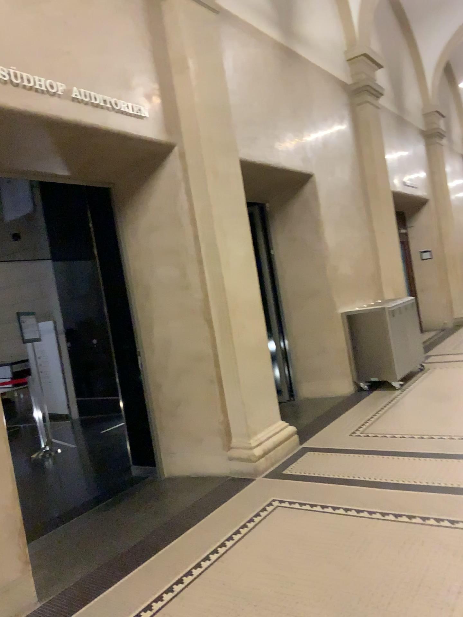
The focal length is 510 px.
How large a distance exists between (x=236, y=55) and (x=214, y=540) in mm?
4220

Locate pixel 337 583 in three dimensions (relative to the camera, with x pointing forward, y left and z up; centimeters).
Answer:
(248, -52, -136)

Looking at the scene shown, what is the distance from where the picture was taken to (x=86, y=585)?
9.23 feet

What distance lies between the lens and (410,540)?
2.75 m

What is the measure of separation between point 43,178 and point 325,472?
119 inches

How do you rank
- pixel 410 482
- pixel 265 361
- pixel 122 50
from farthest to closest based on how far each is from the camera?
pixel 265 361 → pixel 122 50 → pixel 410 482

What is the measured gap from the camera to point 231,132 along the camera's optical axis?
15.0 feet

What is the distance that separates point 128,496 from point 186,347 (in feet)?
4.12

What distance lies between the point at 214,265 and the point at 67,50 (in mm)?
1841

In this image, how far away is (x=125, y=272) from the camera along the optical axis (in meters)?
4.38

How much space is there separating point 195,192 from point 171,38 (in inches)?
49.9

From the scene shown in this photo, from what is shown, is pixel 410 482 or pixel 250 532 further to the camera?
pixel 410 482

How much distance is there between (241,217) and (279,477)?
85.0 inches

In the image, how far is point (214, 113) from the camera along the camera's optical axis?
4332 millimetres

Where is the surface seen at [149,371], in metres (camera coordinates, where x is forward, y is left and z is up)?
(4.38, 0.69, -0.59)

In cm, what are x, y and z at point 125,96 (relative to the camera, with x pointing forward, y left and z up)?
(374, 76, 149)

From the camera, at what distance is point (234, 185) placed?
439 centimetres

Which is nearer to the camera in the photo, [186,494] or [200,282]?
[186,494]

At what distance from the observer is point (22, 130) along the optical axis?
319 centimetres

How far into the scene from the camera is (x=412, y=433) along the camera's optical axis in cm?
442

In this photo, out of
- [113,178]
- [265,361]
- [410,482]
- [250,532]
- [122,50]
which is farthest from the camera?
[265,361]

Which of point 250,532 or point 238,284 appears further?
point 238,284

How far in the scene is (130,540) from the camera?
3.28m
